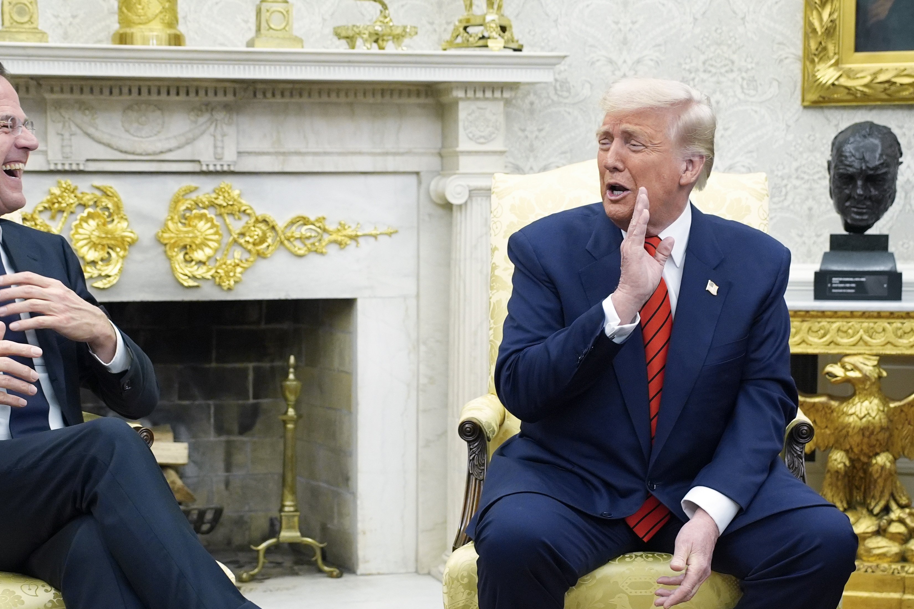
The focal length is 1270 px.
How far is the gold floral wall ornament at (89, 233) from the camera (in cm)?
343.8
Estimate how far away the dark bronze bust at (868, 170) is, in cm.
332.8
